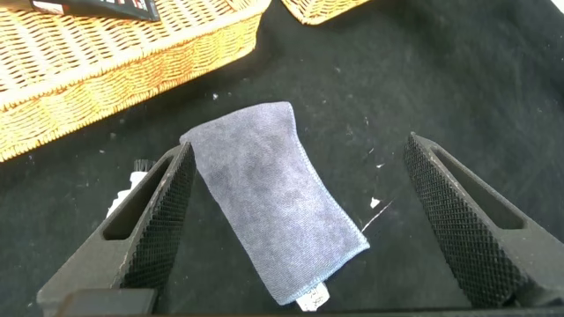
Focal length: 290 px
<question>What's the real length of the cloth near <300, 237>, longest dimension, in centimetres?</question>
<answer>around 16.7 cm</answer>
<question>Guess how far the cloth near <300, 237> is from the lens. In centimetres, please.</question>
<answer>It's roughly 24.5 cm from the lens.</answer>
